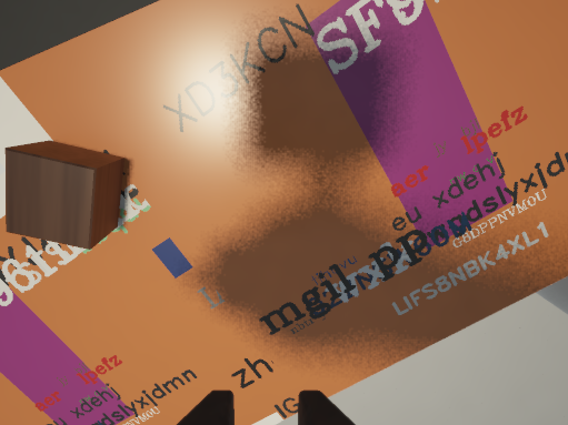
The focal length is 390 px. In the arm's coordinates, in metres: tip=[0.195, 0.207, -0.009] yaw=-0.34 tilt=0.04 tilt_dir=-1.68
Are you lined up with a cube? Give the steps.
Cube: at (62, 193)
Where the gripper would land: (264, 263)
Error right in the picture: about -0.066 m
Error up in the picture: about 0.037 m
Picture right, in the arm's axes = (cos(yaw), sin(yaw)) = (cos(-0.34), sin(-0.34)) = (0.943, -0.333)
Picture up, in the arm's axes = (-sin(yaw), cos(yaw)) = (0.333, 0.943)
Move = error right * picture right + error up * picture up = -0.066 * (0.943, -0.333) + 0.037 * (0.333, 0.943) = (-0.050, 0.057) m
New position = tip + move = (0.195, 0.207) + (-0.050, 0.057) = (0.145, 0.264) m
Distance to move = sqrt((-0.050)^2 + 0.057^2) = 0.076 m
Lined up (within 0.02 m)? 0.076 >= 0.02, so no
